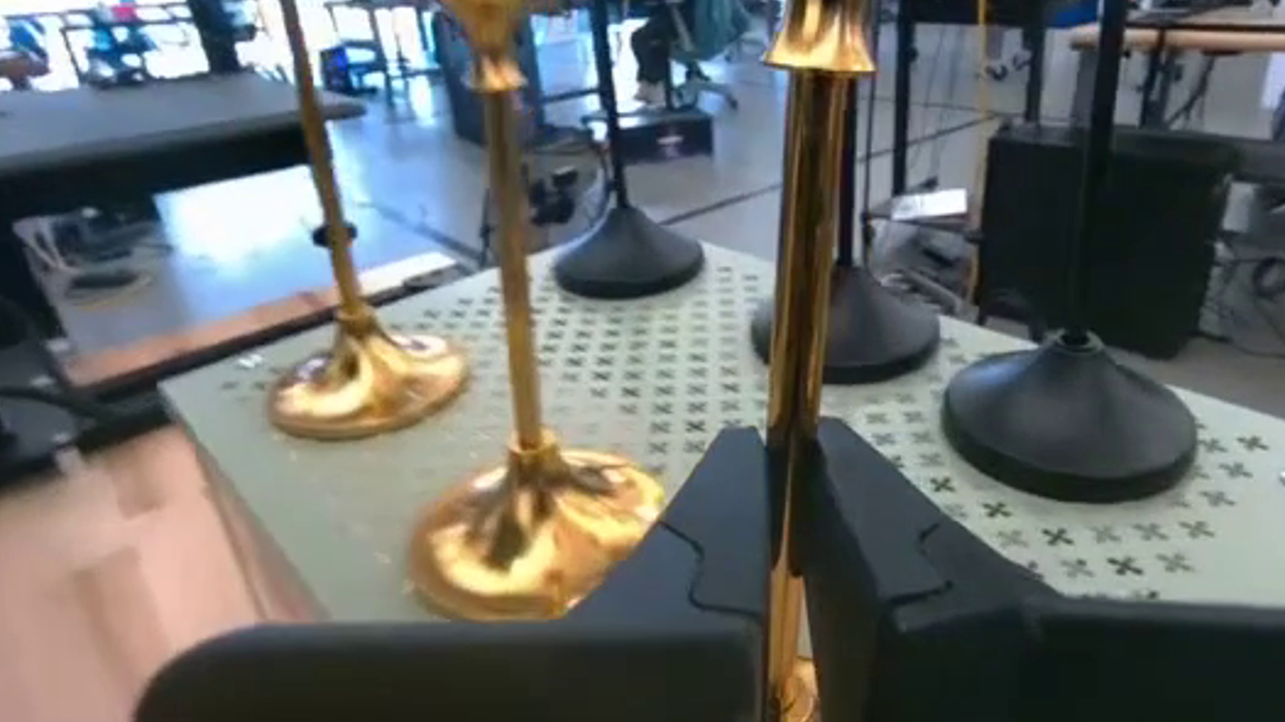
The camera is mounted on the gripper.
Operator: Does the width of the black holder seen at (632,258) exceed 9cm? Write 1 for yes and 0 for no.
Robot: 0
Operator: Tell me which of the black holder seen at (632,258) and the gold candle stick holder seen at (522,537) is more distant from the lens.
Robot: The black holder.
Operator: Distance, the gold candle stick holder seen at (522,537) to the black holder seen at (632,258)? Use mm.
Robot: 179mm.
